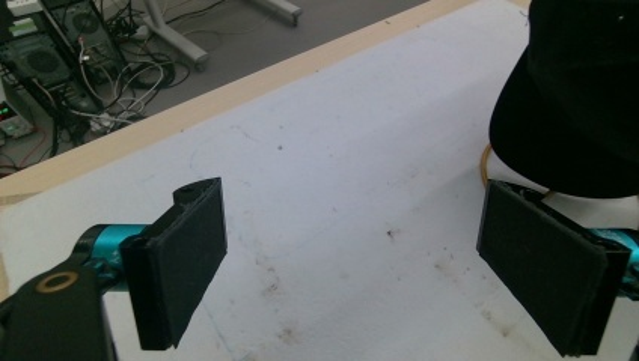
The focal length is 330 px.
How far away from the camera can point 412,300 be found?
272mm

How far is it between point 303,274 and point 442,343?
4.82 inches

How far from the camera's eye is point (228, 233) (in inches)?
12.20

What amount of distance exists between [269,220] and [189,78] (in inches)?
53.46

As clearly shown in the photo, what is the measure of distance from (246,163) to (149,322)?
0.30 metres

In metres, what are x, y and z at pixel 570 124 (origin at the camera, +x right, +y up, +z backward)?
(0.194, 0.044, -0.251)

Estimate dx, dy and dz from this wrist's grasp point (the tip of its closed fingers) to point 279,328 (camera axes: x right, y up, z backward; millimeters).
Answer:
(-42, -111, -146)

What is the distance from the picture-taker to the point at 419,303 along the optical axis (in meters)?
0.27

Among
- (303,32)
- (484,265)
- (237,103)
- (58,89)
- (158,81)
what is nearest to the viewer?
(484,265)

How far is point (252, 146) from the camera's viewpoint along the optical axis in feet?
1.23

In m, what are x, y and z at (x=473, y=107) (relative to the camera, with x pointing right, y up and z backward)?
(0.195, 0.093, -0.412)

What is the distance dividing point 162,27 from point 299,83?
1.51 metres

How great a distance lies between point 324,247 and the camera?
30.0 centimetres

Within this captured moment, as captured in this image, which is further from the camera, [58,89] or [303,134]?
[58,89]

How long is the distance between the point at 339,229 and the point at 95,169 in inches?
10.78

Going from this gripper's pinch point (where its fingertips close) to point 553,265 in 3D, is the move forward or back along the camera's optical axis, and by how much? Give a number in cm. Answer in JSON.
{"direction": "back", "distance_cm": 4.2}

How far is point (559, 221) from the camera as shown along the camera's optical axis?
72mm

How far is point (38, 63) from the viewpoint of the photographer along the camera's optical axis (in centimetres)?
111.1

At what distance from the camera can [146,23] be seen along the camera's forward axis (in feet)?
5.39

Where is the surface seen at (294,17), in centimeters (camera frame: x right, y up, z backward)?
(-13.0, 84.7, -168.7)

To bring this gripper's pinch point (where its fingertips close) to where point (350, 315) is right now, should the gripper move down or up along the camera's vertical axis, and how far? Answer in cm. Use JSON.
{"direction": "down", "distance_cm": 10.2}

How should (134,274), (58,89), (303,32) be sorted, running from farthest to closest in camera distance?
1. (303,32)
2. (58,89)
3. (134,274)

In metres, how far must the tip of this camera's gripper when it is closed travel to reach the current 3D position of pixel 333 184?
0.23

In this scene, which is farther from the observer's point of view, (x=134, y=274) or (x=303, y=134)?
(x=303, y=134)

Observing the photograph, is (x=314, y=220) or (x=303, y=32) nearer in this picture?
(x=314, y=220)

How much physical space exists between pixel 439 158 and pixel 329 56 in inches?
9.84

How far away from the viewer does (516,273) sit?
8.3 cm
